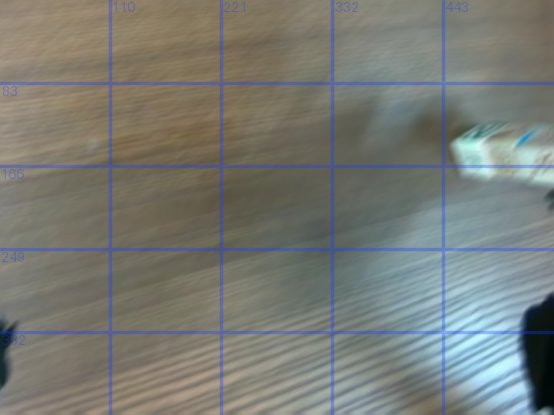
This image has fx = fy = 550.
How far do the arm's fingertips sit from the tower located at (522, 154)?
I estimate 0.316 metres.
